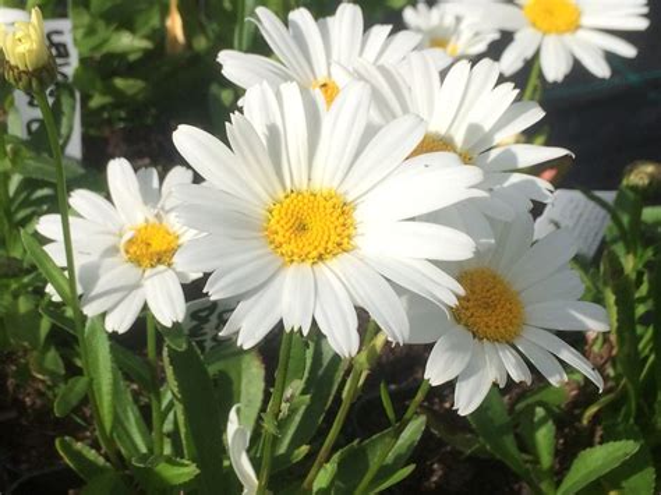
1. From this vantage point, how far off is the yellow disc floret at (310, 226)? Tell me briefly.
Roughly 34.5 cm from the viewpoint.
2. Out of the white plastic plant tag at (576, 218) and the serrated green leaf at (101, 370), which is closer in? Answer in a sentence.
The serrated green leaf is the nearer one.
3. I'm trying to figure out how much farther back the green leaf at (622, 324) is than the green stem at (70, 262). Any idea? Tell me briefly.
Roughly 9.6 cm.
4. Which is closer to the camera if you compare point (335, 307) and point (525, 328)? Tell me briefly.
Point (335, 307), I think.
